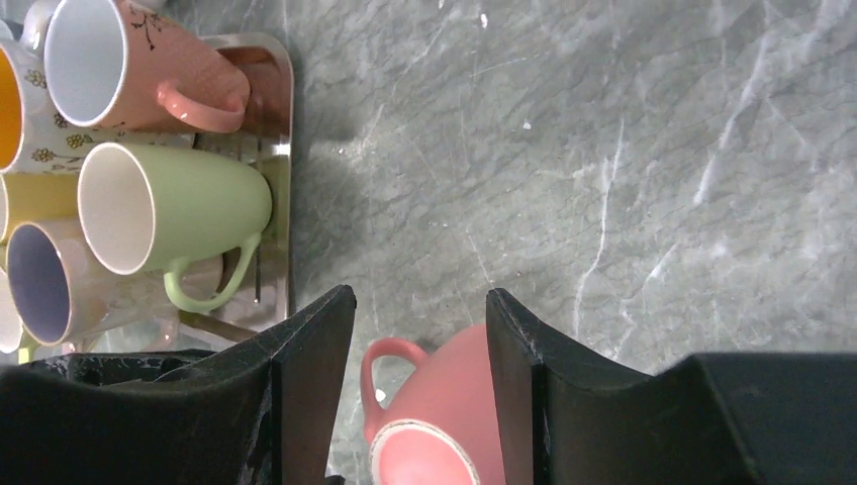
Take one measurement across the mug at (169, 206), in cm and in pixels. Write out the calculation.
Actual span ≈ 8.5 cm
Edge pixels: (140, 271), (195, 151)
Apparent span = √((195 - 140)² + (271 - 151)²) = 132 px
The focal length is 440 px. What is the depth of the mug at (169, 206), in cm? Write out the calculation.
Depth = focal length · actual span / apparent span = 440 · 8.5 / 132 = 28.3 cm
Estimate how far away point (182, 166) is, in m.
0.28
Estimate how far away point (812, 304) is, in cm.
20.7
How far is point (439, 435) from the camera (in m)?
0.18
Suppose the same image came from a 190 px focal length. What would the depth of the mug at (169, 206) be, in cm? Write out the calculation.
Depth = focal length · actual span / apparent span = 190 · 8.5 / 132 = 12.2 cm
